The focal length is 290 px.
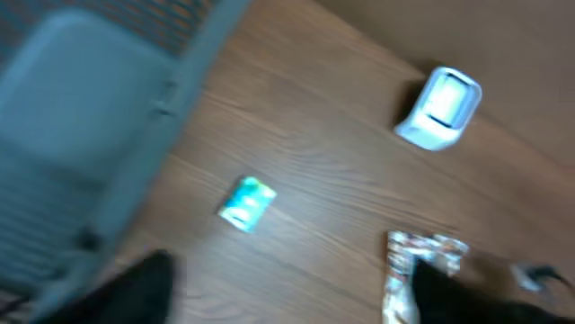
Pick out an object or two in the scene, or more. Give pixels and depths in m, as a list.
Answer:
- scanner (440,107): 0.499 m

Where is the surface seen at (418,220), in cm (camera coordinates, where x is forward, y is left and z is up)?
(54.2, -24.1, -10.8)

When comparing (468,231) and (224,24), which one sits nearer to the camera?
(224,24)

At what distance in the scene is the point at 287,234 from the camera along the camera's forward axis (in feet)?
1.55

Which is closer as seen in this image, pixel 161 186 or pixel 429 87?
pixel 161 186

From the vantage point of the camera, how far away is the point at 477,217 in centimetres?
57.9

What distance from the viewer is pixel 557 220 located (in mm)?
636

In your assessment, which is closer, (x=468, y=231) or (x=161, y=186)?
(x=161, y=186)

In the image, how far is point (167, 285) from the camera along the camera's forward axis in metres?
0.09

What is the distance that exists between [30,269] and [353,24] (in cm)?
63.6

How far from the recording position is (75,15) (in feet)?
1.31

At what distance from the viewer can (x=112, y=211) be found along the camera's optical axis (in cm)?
17.6

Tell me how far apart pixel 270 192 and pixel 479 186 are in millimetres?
440

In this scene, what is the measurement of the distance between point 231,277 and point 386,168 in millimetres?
329

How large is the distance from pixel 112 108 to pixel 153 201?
143 mm

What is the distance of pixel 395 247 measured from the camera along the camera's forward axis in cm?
52.1

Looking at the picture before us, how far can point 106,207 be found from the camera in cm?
17.5

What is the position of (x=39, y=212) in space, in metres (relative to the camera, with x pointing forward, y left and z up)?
(0.371, 0.320, -0.064)
